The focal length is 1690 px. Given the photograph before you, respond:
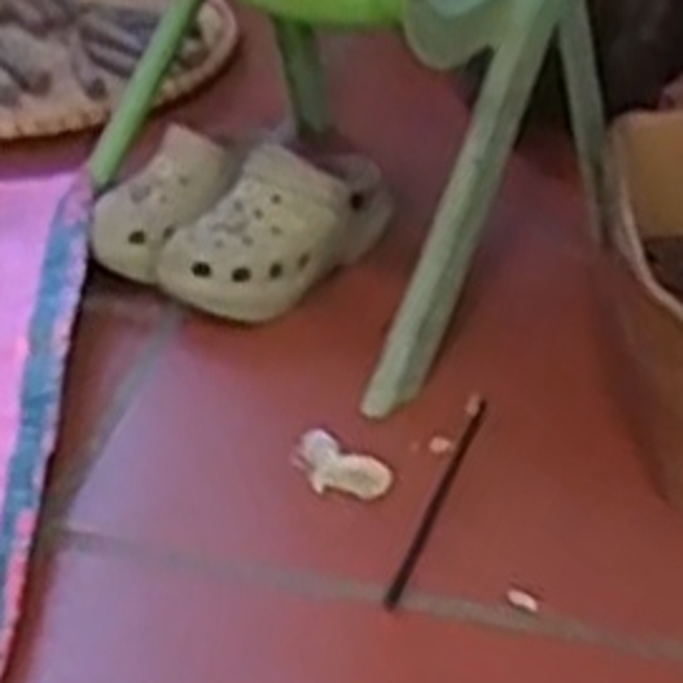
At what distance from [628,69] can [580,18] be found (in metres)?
0.232

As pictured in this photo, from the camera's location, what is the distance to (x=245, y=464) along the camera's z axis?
117.3 centimetres

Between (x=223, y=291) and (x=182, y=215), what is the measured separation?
7.7cm

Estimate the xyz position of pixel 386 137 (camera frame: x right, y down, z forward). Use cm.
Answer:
(4.1, -18.4, 151.6)

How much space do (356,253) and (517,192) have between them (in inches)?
12.38

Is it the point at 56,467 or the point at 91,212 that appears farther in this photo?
the point at 91,212

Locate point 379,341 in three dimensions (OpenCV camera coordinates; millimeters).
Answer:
(28, 0, 1260)

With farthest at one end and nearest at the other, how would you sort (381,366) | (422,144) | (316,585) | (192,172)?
(422,144), (192,172), (381,366), (316,585)

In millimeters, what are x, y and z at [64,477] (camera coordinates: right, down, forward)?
(-186, 91, 1133)

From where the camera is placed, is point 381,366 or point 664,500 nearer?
point 664,500

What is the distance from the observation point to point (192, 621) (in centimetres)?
104.8

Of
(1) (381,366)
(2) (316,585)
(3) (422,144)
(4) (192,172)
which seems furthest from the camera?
(3) (422,144)

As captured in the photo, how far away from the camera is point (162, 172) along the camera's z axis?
4.380 ft

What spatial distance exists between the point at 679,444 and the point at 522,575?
0.131m

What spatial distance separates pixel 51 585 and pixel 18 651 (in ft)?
0.260

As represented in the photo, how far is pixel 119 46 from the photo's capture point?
5.385 feet

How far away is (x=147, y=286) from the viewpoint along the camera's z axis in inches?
51.06

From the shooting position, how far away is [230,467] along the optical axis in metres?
1.166

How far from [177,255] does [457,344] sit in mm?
228

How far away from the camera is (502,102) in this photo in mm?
1253

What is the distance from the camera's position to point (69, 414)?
1175 millimetres

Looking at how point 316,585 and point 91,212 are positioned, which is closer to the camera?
point 316,585

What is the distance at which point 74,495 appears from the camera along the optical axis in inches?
44.40
